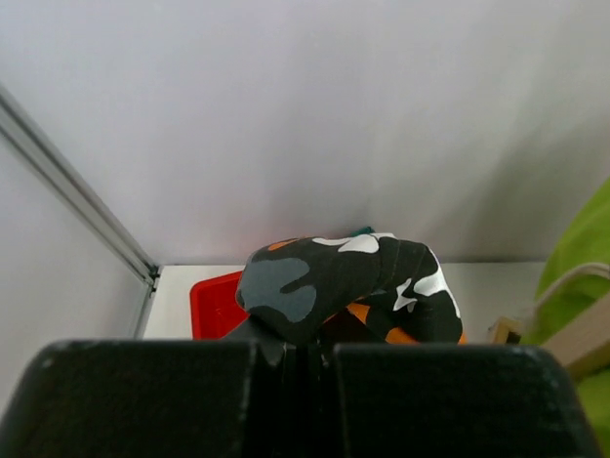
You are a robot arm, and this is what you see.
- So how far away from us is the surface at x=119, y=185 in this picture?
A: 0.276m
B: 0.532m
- B
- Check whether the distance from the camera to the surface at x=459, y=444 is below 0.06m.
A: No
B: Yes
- B
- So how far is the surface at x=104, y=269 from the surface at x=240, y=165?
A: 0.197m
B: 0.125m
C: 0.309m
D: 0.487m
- C
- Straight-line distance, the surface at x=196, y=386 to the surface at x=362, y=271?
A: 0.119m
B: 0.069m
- B
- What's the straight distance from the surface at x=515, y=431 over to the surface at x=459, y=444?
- 0.005m
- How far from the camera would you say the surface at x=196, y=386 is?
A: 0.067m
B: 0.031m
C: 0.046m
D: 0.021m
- B
